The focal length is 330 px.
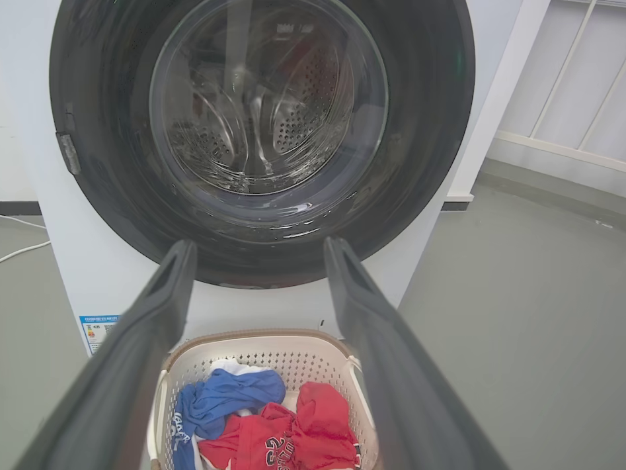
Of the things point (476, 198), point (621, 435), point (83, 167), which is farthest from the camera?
point (476, 198)

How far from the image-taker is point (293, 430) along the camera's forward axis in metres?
0.469

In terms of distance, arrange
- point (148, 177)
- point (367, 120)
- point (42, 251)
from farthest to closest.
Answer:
point (42, 251) > point (367, 120) > point (148, 177)

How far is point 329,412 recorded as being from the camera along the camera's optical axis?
486 millimetres

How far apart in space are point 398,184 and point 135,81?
358mm

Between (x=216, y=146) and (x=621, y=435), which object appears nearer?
(x=216, y=146)

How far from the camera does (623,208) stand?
61.59 inches

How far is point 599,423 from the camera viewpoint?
68.1 cm

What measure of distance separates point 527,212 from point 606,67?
750 millimetres

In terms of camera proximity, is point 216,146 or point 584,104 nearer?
point 216,146

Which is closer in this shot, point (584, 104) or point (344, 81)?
point (344, 81)

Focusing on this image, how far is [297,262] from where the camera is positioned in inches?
19.43

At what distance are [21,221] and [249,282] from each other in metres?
0.902

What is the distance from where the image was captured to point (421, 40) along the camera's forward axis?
1.216ft

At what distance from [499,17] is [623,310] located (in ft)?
3.306

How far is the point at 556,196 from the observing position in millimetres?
1630

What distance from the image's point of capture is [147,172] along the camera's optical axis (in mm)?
391

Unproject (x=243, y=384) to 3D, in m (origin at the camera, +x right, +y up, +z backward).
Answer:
(-0.111, -0.238, -0.509)

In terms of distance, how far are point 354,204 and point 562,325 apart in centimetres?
78.1

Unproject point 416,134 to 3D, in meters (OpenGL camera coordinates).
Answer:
(0.134, 0.131, -0.436)

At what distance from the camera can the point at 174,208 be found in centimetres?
42.4

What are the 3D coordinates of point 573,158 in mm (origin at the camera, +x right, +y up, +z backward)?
(1295, 383, -1715)

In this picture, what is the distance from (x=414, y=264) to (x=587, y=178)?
5.354 ft
